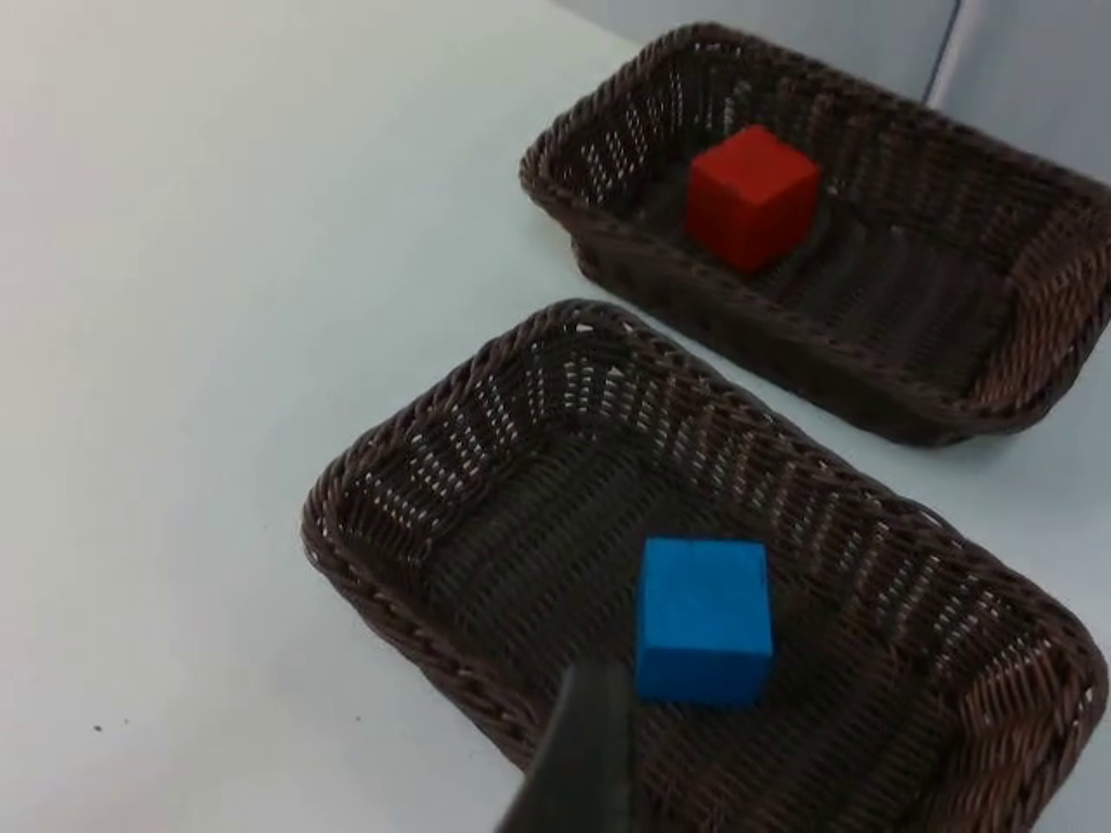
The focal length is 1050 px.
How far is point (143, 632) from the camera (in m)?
0.47
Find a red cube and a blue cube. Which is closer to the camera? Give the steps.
Red cube: pixel (754, 186), depth ≈ 55.0 cm
Blue cube: pixel (703, 606), depth ≈ 41.3 cm
Comparison: 41.3 < 55.0
Closer: blue cube
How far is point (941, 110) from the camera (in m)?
0.62
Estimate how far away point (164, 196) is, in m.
0.65
